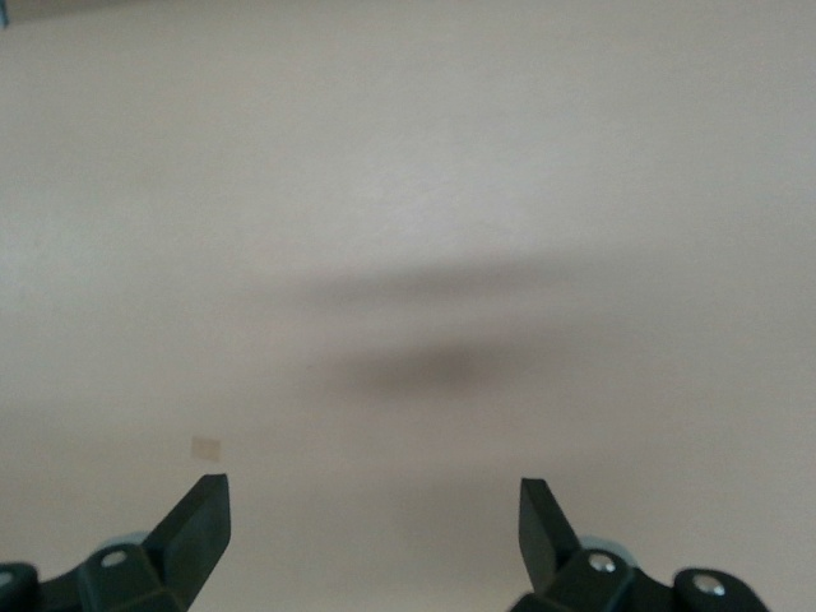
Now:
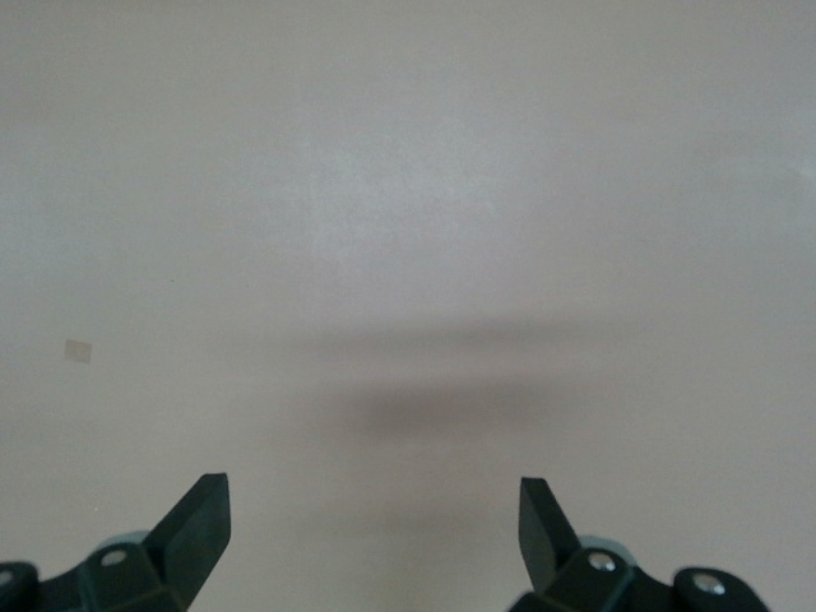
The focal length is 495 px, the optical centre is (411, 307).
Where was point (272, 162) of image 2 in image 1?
[423, 222]
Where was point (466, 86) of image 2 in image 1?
[661, 115]
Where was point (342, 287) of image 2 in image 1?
[511, 365]
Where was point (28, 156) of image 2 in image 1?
[139, 231]
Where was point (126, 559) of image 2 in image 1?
on the gripper
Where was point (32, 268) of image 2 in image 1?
[150, 358]
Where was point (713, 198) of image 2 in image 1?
out of view
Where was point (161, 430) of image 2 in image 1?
[303, 532]
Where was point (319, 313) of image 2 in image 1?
[484, 396]
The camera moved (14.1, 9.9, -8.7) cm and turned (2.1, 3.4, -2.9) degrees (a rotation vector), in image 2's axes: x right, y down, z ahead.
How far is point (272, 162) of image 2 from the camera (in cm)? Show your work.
Same point in image 1: (423, 222)
Lens distortion: small
With the camera's turn undone = (423, 222) rotated by (-2.1, -3.4, 2.9) degrees = (397, 241)
Parallax in x = 397 - 272 = 125 px
Pixels from centre = 397 - 411 = -14 px
Depth = (focal length * move right - pixels from centre * move ahead) / parallax = (495 * 14.1 - (-14) * (-8.7)) / 125 = (6979.5 - 121.8) / 125 = 6857.7 / 125 = 54.9 cm
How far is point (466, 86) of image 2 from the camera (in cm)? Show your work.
Same point in image 1: (661, 115)
Lens distortion: small
With the camera's turn undone = (661, 115) rotated by (-2.1, -3.4, 2.9) degrees = (631, 152)
Parallax in x = 631 - 466 = 165 px
Pixels from centre = 631 - 411 = 220 px
Depth = (focal length * move right - pixels from centre * move ahead) / parallax = (495 * 14.1 - 220 * (-8.7)) / 165 = (6979.5 - (-1914)) / 165 = 8893.5 / 165 = 53.9 cm
